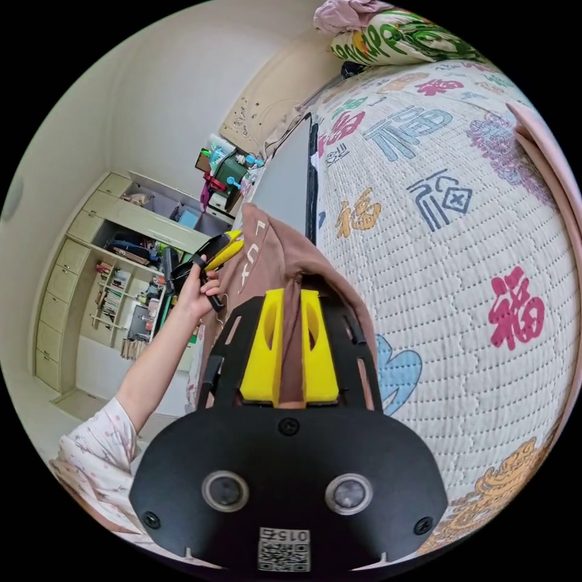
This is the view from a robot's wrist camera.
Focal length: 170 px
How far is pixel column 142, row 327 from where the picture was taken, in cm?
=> Looks like 261.2 centimetres.
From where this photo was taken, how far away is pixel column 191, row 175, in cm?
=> Somewhere near 242.2 centimetres.
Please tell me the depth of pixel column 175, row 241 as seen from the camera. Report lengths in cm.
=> Looks like 291.6 centimetres.
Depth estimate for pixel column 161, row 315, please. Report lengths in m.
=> Close to 2.820 metres.
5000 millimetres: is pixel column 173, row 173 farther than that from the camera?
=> no
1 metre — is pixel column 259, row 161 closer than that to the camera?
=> no
